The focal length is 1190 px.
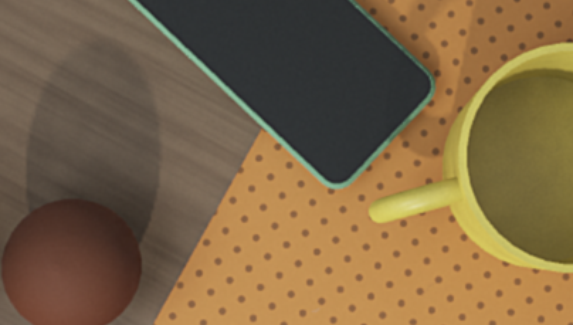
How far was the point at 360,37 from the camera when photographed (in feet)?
1.743

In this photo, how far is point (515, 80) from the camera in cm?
53.2

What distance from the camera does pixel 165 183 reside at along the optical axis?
21.24 inches

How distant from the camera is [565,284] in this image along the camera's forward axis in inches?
20.83

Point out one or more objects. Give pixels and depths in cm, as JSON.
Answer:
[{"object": "phone", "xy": [274, 31], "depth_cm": 53.3}, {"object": "mug", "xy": [559, 162], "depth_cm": 52.9}, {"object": "ball", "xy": [71, 267], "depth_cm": 48.2}]

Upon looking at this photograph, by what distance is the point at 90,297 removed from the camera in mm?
486

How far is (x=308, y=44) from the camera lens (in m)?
0.532

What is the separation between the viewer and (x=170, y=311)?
1.761ft
